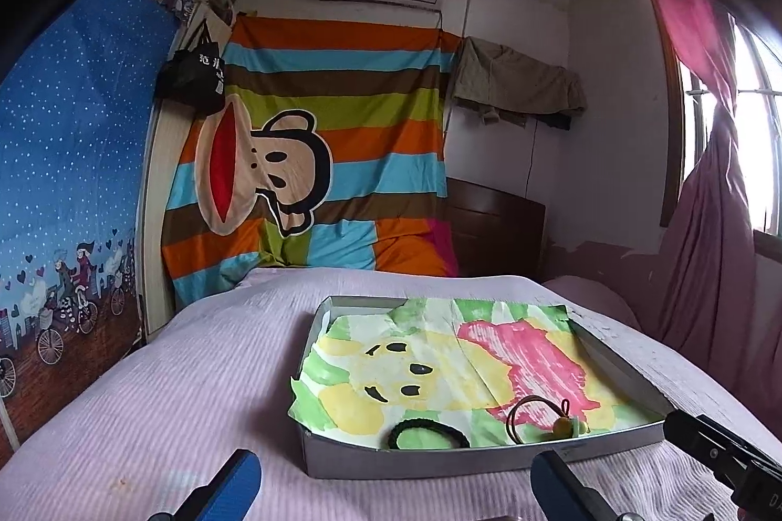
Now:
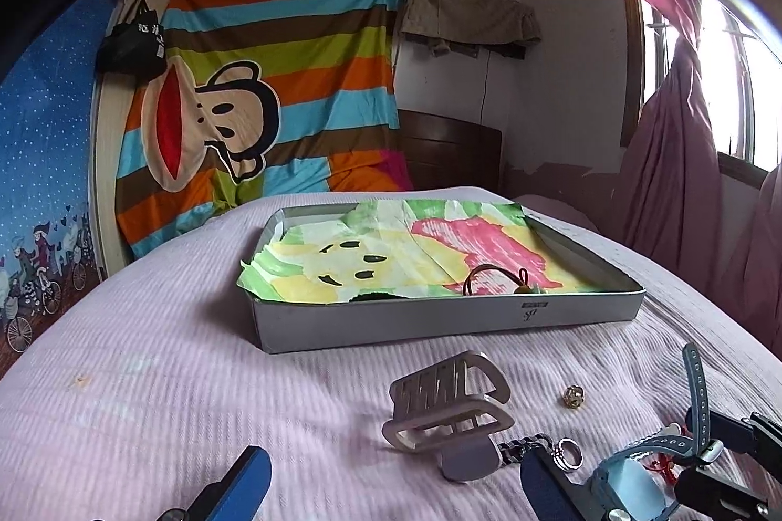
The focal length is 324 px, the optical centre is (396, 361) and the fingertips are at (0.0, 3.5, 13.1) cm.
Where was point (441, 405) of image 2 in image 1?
out of view
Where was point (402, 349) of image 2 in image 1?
[442, 485]
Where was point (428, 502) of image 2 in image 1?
out of view
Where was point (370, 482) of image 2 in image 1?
out of view
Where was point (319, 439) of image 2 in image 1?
out of view
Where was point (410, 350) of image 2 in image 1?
[450, 487]
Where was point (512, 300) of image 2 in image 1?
[553, 445]
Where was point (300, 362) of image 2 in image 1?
[344, 493]
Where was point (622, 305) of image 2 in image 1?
[655, 434]
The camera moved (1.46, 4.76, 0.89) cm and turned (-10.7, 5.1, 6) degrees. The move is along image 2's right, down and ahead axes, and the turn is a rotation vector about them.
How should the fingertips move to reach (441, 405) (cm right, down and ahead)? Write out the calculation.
In image 1: out of view, so can't triangulate
Depth ~ 13.5 cm
Right of the camera = (x - centre x) * depth / focal length = (441 - 396) * 13.5 / 324 = 1.9 cm
Down from the camera = (y - centre y) * depth / focal length = (405 - 361) * 13.5 / 324 = 1.8 cm
Offset = (right, down, depth) - fingertips = (1.9, 1.8, 13.5) - (0.0, 3.5, 13.1) = (1.9, -1.7, 0.4) cm
Between the fingers? maybe
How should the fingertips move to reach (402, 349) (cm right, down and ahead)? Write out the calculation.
In image 1: (442, 485)
Lens distortion: too large to triangulate
Depth ~ 20.3 cm
Right of the camera = (x - centre x) * depth / focal length = (402 - 396) * 20.3 / 324 = 0.4 cm
Down from the camera = (y - centre y) * depth / focal length = (349 - 361) * 20.3 / 324 = -0.8 cm
Offset = (right, down, depth) - fingertips = (0.4, -0.8, 20.3) - (0.0, 3.5, 13.1) = (0.4, -4.3, 7.2) cm
Between the fingers? no
